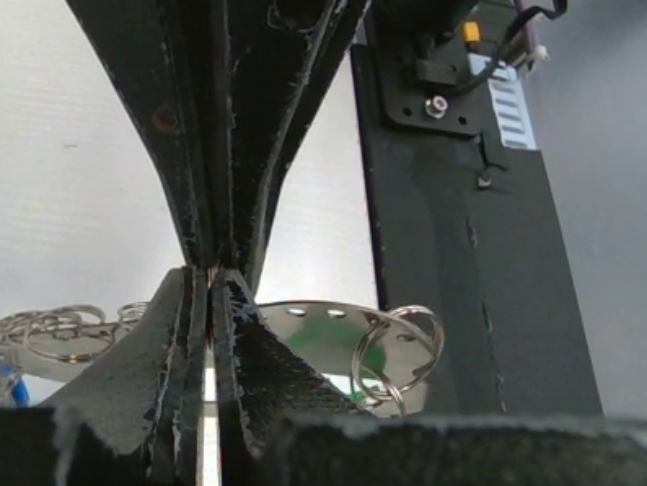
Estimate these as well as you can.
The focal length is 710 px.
[request] What's the range from the camera to the spot at pixel (597, 137)? (in metres) Format: JSON
[reply] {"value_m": 0.519}
[request] What's the depth to the spot at pixel (618, 331)? (in metres) Format: JSON
[reply] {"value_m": 0.457}
[request] Compared with the spot at pixel (30, 17), is the spot at pixel (237, 388) farther from the camera? Format: JSON
[reply] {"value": false}
[request] Which has the larger distance to the camera, the spot at pixel (131, 410) or the spot at pixel (312, 139)? Format: JSON
[reply] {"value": "spot at pixel (312, 139)"}
[request] the depth at the spot at pixel (354, 72)? (in metres) Format: JSON
[reply] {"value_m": 0.451}
[request] Estimate how far the spot at pixel (237, 388) lies from the spot at pixel (618, 331) in the physical scene. (in metres) Format: JSON
[reply] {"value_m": 0.418}
[request] What distance separates the spot at pixel (354, 72) from the spot at pixel (597, 137)? (in metres) Format: JSON
[reply] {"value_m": 0.185}
[request] If I drew a straight line from the spot at pixel (30, 17) to the spot at pixel (312, 139), how long would it be? (in metres) Format: JSON
[reply] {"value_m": 0.173}
